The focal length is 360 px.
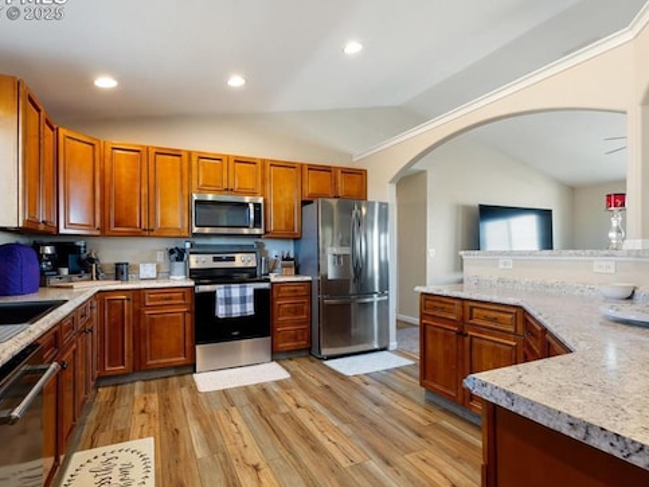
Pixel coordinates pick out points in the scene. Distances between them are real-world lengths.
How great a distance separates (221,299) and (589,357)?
303cm

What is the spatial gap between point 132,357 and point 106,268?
3.49 feet

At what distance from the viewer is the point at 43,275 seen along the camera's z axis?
3024 millimetres

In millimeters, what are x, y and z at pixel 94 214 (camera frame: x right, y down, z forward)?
(-2090, -256, 3363)

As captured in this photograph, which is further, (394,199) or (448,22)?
(394,199)

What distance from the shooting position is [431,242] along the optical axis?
5.66m

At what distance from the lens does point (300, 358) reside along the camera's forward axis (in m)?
3.89

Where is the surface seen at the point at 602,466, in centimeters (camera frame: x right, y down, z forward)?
(51, 40, 64)

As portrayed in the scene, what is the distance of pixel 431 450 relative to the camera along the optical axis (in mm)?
2068

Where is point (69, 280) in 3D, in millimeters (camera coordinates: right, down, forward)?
(-2307, 341, 3315)

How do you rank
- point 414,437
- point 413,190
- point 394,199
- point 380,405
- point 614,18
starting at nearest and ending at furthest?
point 414,437
point 380,405
point 614,18
point 394,199
point 413,190

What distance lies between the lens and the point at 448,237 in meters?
5.81

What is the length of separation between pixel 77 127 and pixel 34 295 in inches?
83.7

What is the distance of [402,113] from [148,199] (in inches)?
146

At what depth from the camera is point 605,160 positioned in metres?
6.04

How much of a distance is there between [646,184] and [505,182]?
4689 millimetres

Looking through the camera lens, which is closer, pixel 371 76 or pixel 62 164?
pixel 62 164

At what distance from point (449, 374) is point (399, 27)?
2731 mm

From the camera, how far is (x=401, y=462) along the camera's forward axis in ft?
6.39

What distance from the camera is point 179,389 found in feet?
9.98

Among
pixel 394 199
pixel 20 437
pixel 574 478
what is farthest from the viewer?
pixel 394 199

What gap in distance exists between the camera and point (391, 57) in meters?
3.55
